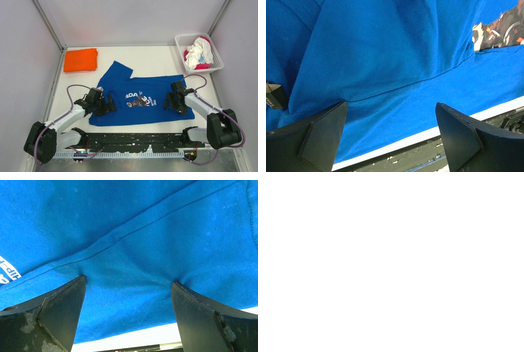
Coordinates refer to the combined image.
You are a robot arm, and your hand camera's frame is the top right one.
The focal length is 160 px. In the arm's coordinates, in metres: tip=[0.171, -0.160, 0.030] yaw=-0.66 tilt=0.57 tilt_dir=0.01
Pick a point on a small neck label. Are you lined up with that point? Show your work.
Small neck label: pixel (272, 95)
Spot straight below the gripper: (383, 97)
Gap right in the image ≈ -0.088 m
Gap up in the image ≈ 0.027 m
Image right, in the arm's axes = (cos(yaw), sin(yaw)) = (cos(-0.66), sin(-0.66)) = (0.790, -0.613)
Image up, in the arm's axes = (-sin(yaw), cos(yaw)) = (0.613, 0.790)
Move = gap right × image right + gap up × image up = -0.088 × (0.790, -0.613) + 0.027 × (0.613, 0.790) = (-0.053, 0.075) m
New position = tip + move = (0.171, -0.160) + (-0.053, 0.075) = (0.118, -0.085) m
Length of the move = √((-0.053)² + 0.075²) = 0.092 m
Lined up (within 0.02 m)? 0.092 ≥ 0.02, so no
